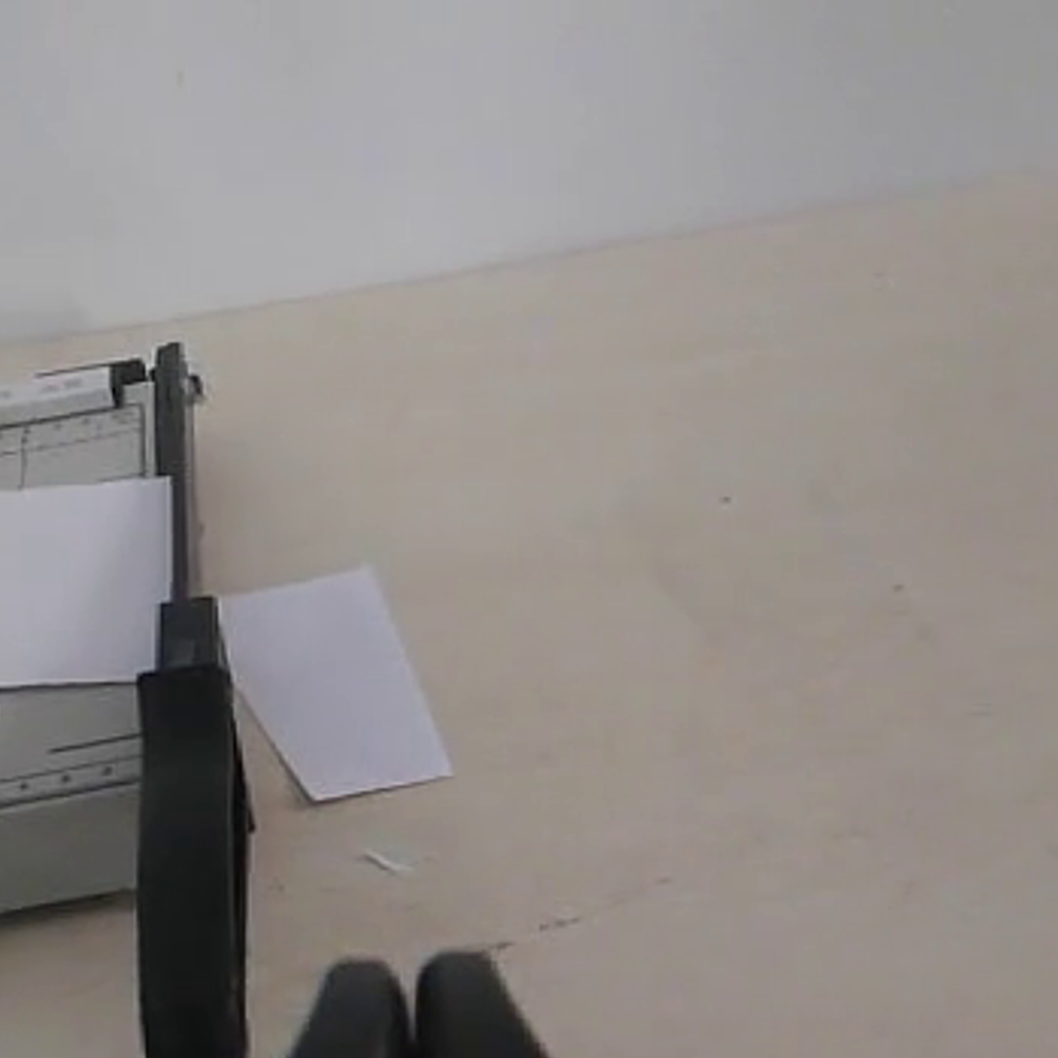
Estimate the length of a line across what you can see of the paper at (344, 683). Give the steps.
Real span ≈ 4.7 cm
Edge pixels: (258, 718), (407, 659)
Span in pixels = √((407 - 258)² + (718 - 659)²) = 160 px
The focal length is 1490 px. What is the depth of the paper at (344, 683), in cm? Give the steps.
Distance = focal length · real span / span in pixels = 1490 · 4.7 / 160 = 43.8 cm
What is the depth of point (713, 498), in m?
0.487
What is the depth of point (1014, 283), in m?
0.581
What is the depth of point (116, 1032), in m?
0.341
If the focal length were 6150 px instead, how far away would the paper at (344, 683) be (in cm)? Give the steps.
Distance = focal length · real span / span in pixels = 6150 · 4.7 / 160 = 180.7 cm
